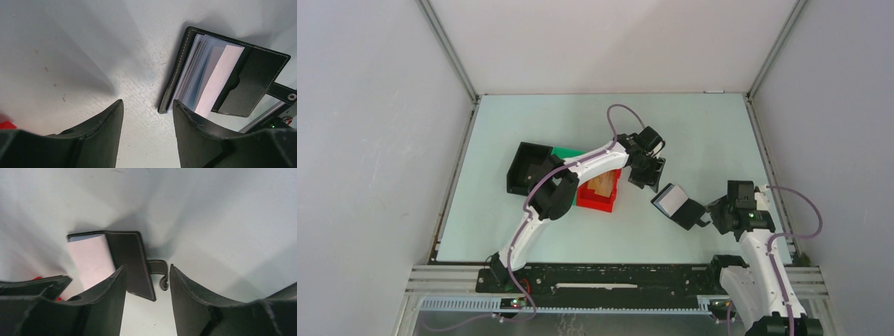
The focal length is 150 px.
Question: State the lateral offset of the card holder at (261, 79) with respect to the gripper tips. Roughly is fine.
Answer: Right: 0.15 metres.

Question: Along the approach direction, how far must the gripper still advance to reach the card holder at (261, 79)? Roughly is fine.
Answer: Roughly 0.05 metres.

